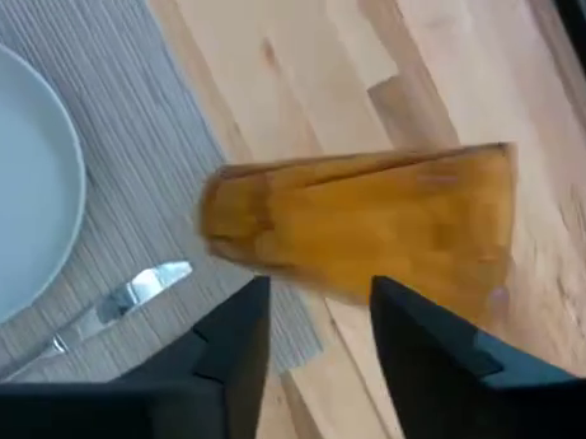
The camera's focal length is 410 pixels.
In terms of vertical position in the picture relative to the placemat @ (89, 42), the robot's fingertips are further down.
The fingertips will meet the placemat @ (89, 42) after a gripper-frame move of 15.9 cm left, 7.9 cm up and 22.7 cm forward.
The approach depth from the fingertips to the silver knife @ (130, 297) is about 16.7 cm.
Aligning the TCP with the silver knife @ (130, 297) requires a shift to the left.
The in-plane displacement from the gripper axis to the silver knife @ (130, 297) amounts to 13.0 cm left and 9.5 cm down.
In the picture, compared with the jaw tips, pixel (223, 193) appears higher.
